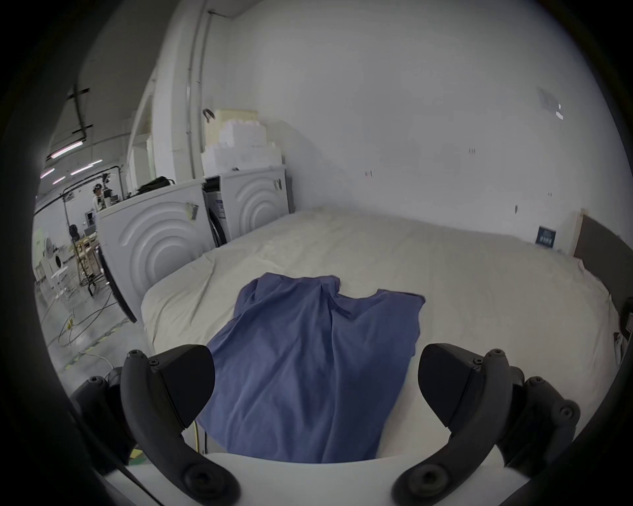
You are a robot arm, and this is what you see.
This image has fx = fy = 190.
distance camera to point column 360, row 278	50.1 cm
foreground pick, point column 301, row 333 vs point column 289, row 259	Point column 301, row 333
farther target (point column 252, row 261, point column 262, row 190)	Point column 262, row 190
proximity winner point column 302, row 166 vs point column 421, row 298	Point column 421, row 298
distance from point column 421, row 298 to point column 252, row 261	54.3 cm
